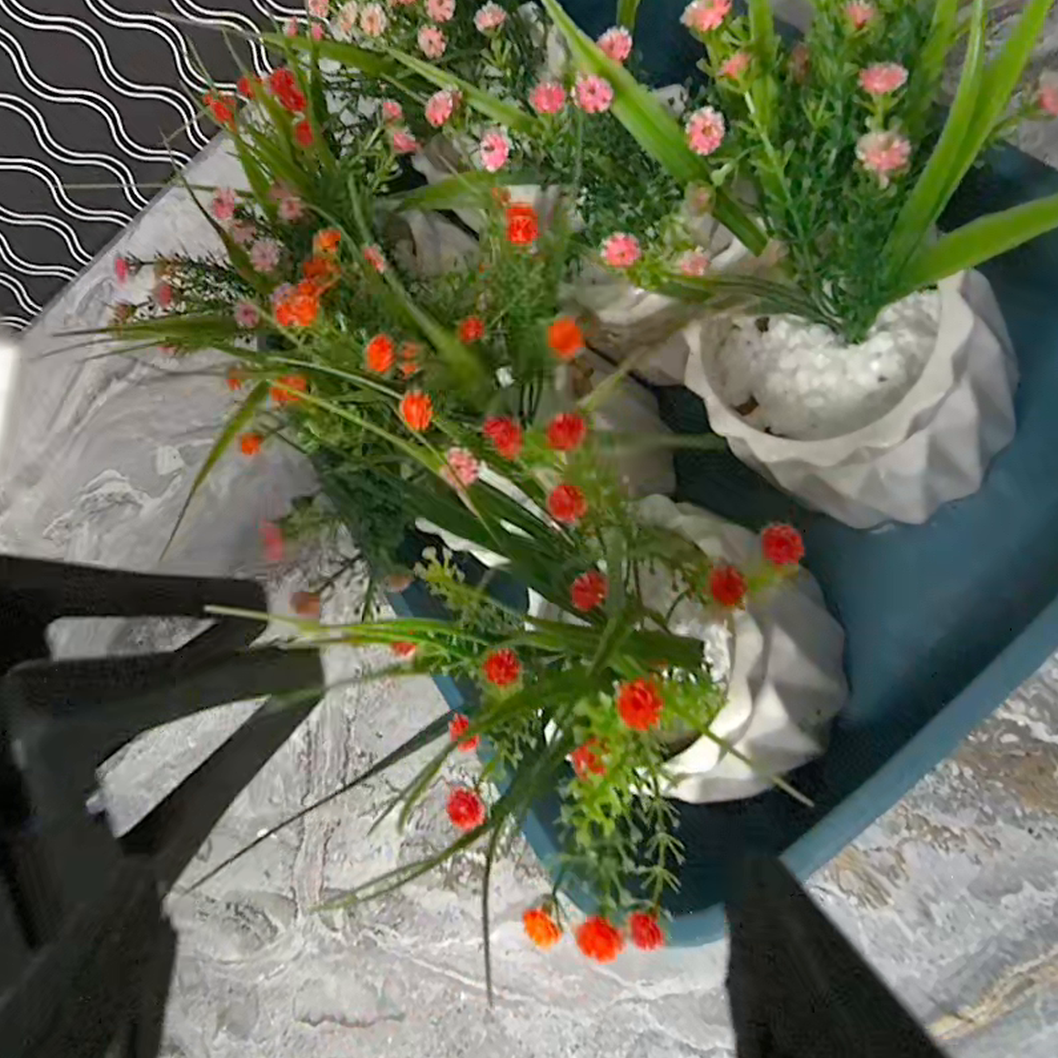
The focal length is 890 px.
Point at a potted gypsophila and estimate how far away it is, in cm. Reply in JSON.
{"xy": [644, 651], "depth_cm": 23.0}
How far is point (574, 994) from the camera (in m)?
0.340
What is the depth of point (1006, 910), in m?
0.269
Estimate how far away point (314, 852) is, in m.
0.435
